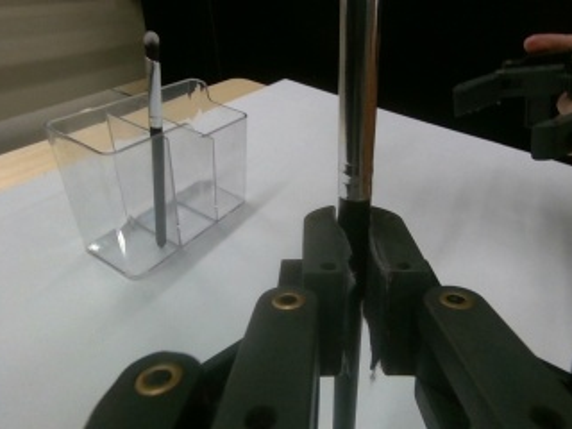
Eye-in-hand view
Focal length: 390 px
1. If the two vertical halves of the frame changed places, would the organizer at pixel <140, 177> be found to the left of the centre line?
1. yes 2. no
2
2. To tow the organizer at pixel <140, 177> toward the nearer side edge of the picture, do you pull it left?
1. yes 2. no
1
